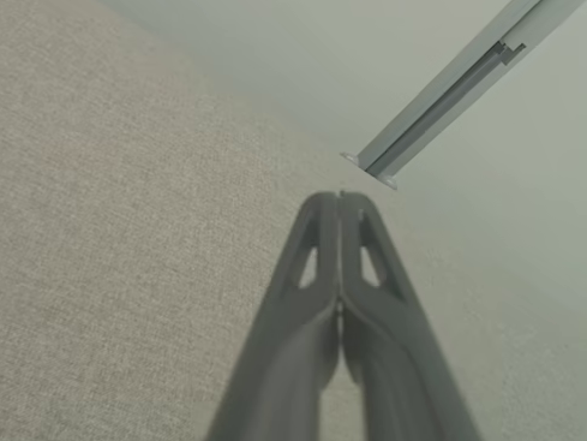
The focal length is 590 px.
Comparing the surface at [101, 349] and the surface at [448, 209], the more distant object is the surface at [448, 209].
Looking through the camera, the surface at [286, 380] is about 7 centimeters away.
Ranking the surface at [502, 101] and the surface at [136, 292] by depth, the farther comes out as the surface at [502, 101].
As the crow flies, the surface at [101, 349] to the surface at [579, 165] is 81 centimeters.
The surface at [579, 165] is at a depth of 85 centimeters.
The distance from the camera to the surface at [205, 182] comes out to 34 centimeters.
